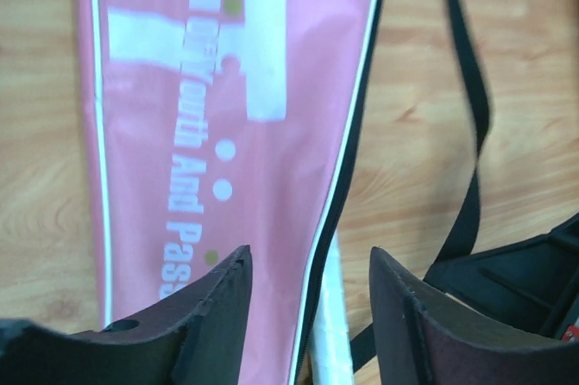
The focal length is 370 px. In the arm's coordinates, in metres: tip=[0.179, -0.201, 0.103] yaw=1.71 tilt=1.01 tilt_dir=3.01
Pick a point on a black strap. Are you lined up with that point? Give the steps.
Black strap: at (467, 220)
Where the gripper would land if it went straight down: (250, 246)
Offset right in the image ≈ 0.187 m
Offset up in the image ≈ 0.022 m
Image right, in the arm's axes = (cos(yaw), sin(yaw)) = (cos(1.71), sin(1.71)) = (-0.139, 0.990)
Image up, in the arm's axes = (-sin(yaw), cos(yaw)) = (-0.990, -0.139)
Move = offset right · image right + offset up · image up = 0.187 · (-0.139, 0.990) + 0.022 · (-0.990, -0.139) = (-0.048, 0.182) m
New position = tip + move = (0.179, -0.201) + (-0.048, 0.182) = (0.131, -0.019) m
Distance to move = √((-0.048)² + 0.182²) = 0.188 m
Lined up (within 0.02 m)? 0.188 ≥ 0.02, so no
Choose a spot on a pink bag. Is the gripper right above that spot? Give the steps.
Pink bag: at (225, 79)
Where the gripper would land if it went straight down: (250, 246)
Offset right in the image ≈ -0.024 m
Offset up in the image ≈ 0.096 m
Image right, in the arm's axes = (cos(yaw), sin(yaw)) = (cos(1.71), sin(1.71)) = (-0.139, 0.990)
Image up, in the arm's axes = (-sin(yaw), cos(yaw)) = (-0.990, -0.139)
Move = offset right · image right + offset up · image up = -0.024 · (-0.139, 0.990) + 0.096 · (-0.990, -0.139) = (-0.092, -0.037) m
New position = tip + move = (0.179, -0.201) + (-0.092, -0.037) = (0.087, -0.238) m
Distance to move = √((-0.092)² + (-0.037)²) = 0.099 m
Lined up (within 0.02 m)? 0.099 ≥ 0.02, so no
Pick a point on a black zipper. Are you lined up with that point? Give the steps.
Black zipper: at (327, 243)
Where the gripper would land if it went straight down: (250, 246)
Offset right in the image ≈ 0.040 m
Offset up in the image ≈ 0.003 m
Image right, in the arm's axes = (cos(yaw), sin(yaw)) = (cos(1.71), sin(1.71)) = (-0.139, 0.990)
Image up, in the arm's axes = (-sin(yaw), cos(yaw)) = (-0.990, -0.139)
Move = offset right · image right + offset up · image up = 0.040 · (-0.139, 0.990) + 0.003 · (-0.990, -0.139) = (-0.009, 0.039) m
New position = tip + move = (0.179, -0.201) + (-0.009, 0.039) = (0.170, -0.162) m
Distance to move = √((-0.009)² + 0.039²) = 0.040 m
Lined up (within 0.02 m)? 0.040 ≥ 0.02, so no
